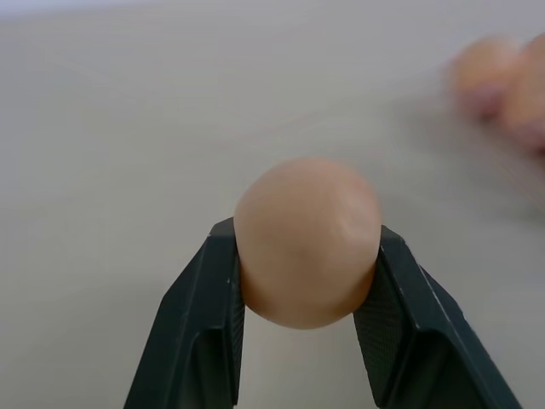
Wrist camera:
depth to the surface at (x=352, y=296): 0.070 m
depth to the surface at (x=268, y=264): 0.069 m
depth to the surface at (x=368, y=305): 0.074 m
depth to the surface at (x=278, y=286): 0.069 m
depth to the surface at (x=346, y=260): 0.068 m
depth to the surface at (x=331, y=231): 0.068 m
